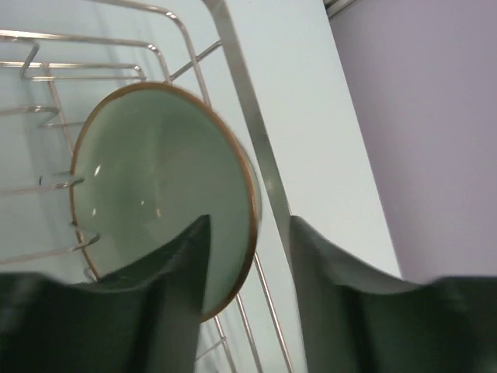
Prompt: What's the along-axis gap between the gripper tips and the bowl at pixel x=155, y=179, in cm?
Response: 3.0 cm along the approach axis.

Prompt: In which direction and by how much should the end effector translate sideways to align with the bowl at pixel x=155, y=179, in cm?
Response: That's 5.2 cm left.

